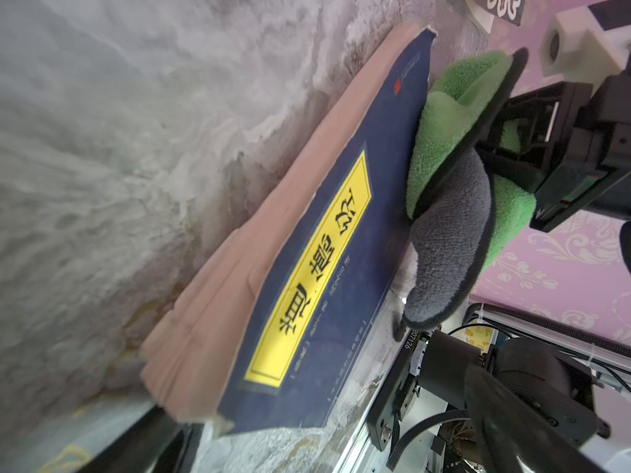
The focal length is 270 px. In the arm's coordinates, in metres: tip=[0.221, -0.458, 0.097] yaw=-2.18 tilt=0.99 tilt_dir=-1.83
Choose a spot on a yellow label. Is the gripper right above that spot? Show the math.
Yellow label: pixel (295, 308)
Spot straight below the gripper: (288, 356)
Error right in the picture ≈ 0.001 m
Error up in the picture ≈ 0.021 m
Picture right, in the arm's axes = (cos(yaw), sin(yaw)) = (cos(-2.18), sin(-2.18)) = (-0.572, -0.820)
Picture up, in the arm's axes = (-sin(yaw), cos(yaw)) = (0.820, -0.572)
Move = error right × picture right + error up × picture up = 0.001 × (-0.572, -0.820) + 0.021 × (0.820, -0.572) = (0.017, -0.013) m
Goal = tip + move = (0.221, -0.458) + (0.017, -0.013) = (0.238, -0.471) m
Length of the move = √(0.017² + (-0.013)²) = 0.021 m
Lined up (within 0.02 m)? 0.021 ≥ 0.02, so no
